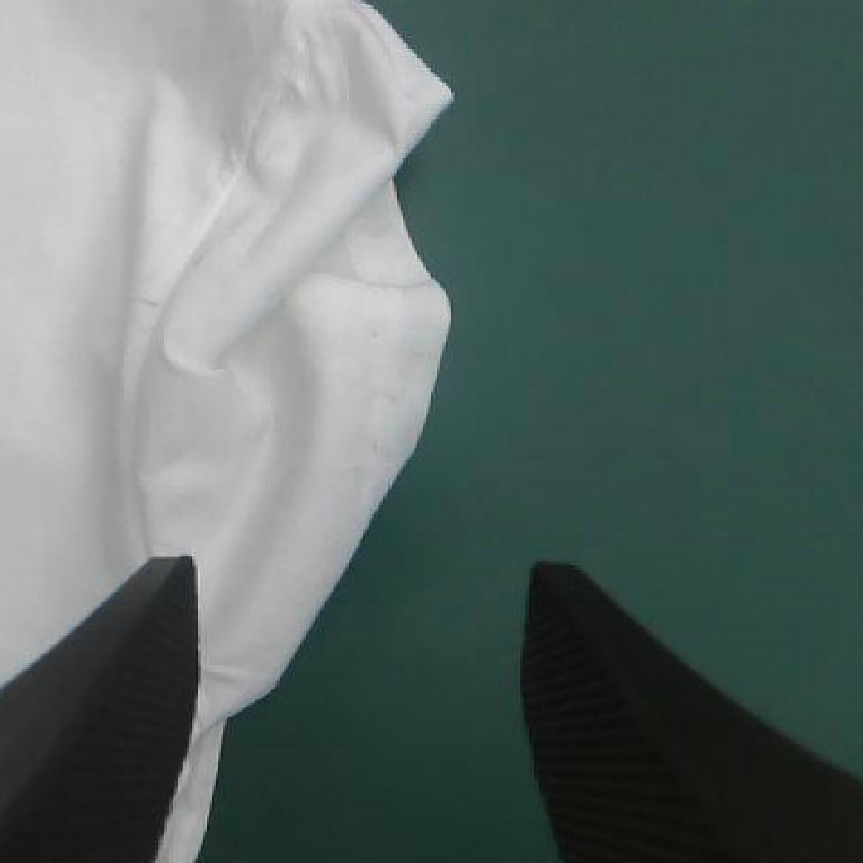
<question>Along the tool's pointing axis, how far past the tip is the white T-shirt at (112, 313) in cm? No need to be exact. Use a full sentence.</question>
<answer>Along the gripper's pointing direction, the white T-shirt lies ahead of the fingertips by 17 centimeters.</answer>
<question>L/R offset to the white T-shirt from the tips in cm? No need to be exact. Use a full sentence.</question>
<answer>Compared with the fingertips, the white T-shirt sits off to the side by 8 centimeters left.</answer>
